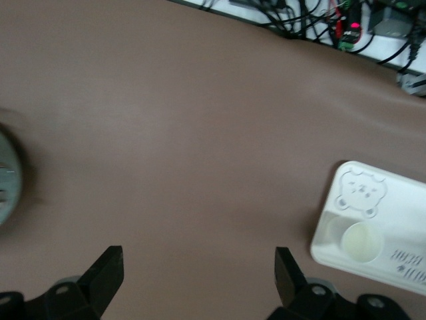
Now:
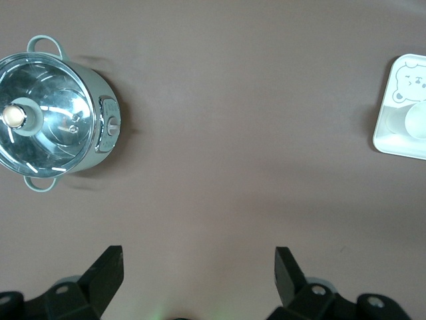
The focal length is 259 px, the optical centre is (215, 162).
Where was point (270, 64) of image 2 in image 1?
[207, 148]
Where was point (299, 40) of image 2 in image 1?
[242, 127]
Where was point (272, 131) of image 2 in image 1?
[201, 222]
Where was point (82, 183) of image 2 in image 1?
out of view
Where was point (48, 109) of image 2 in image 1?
out of view
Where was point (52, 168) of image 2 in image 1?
out of view
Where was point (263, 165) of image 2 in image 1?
[187, 259]
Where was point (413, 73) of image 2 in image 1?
[357, 180]
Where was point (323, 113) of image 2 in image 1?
[259, 209]
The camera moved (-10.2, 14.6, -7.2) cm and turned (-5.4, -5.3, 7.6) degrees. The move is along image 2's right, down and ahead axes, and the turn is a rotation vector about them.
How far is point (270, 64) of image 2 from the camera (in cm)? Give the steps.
Match in image 1: (207, 148)
Lens distortion: small
Without the rotation = (207, 148) rotated by (5.4, 5.3, -7.6) degrees = (228, 123)
Parallax in y = 123 - 64 = 59 px
Pixels from centre = 123 - 162 = -39 px
Depth = (focal length * move down - pixels from centre * move ahead) / parallax = (259 * 14.6 - (-39) * (-7.2)) / 59 = (3781.4 - 280.8) / 59 = 3500.6 / 59 = 59.3 cm
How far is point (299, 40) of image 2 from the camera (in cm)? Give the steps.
Match in image 1: (242, 127)
Lens distortion: small
Without the rotation = (242, 127) rotated by (5.4, 5.3, -7.6) degrees = (260, 96)
Parallax in y = 96 - 40 = 56 px
Pixels from centre = 96 - 162 = -66 px
Depth = (focal length * move down - pixels from centre * move ahead) / parallax = (259 * 14.6 - (-66) * (-7.2)) / 56 = (3781.4 - 475.2) / 56 = 3306.2 / 56 = 59.0 cm
